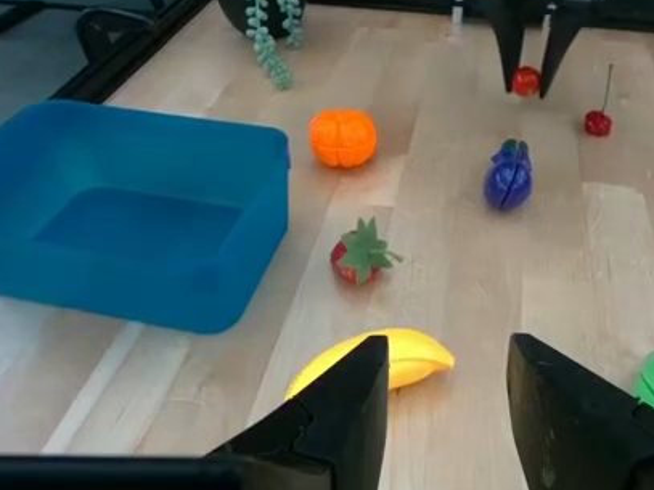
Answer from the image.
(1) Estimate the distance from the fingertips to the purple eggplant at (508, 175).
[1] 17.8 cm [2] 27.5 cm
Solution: [2] 27.5 cm
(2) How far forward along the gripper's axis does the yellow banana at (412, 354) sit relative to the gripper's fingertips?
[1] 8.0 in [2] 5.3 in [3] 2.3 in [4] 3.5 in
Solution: [2] 5.3 in
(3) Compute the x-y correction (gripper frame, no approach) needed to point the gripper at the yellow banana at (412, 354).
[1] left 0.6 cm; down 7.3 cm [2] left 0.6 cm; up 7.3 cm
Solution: [1] left 0.6 cm; down 7.3 cm
